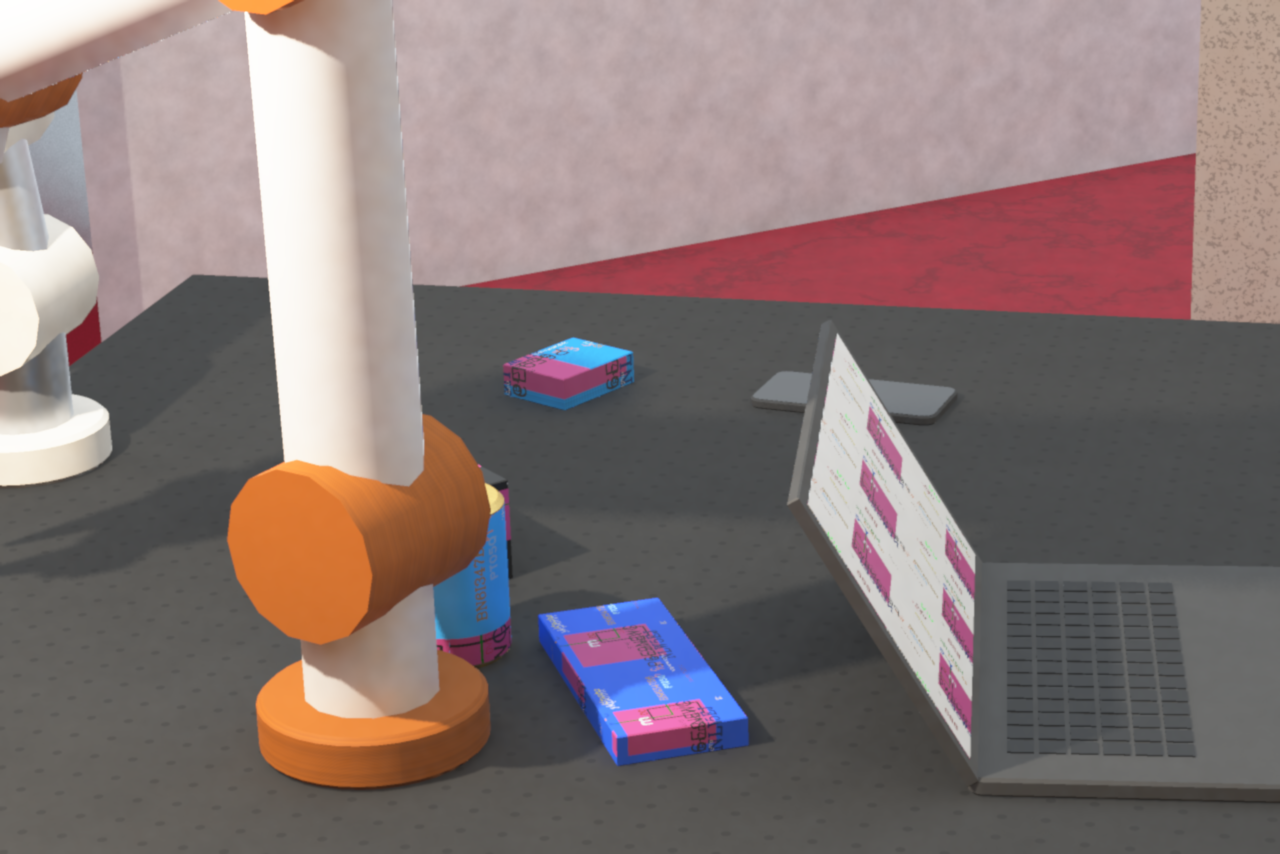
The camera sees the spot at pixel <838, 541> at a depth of 1.71 m.
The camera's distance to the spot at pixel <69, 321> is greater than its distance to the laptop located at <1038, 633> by 0.37 m.
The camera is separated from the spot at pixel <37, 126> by 2.25 m.
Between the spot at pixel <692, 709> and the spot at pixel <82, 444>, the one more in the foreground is the spot at pixel <692, 709>.
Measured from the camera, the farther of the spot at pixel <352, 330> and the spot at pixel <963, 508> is the spot at pixel <963, 508>.
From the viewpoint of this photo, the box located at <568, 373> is 2.40 m away.
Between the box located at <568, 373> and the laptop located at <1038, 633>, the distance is 0.61 m.
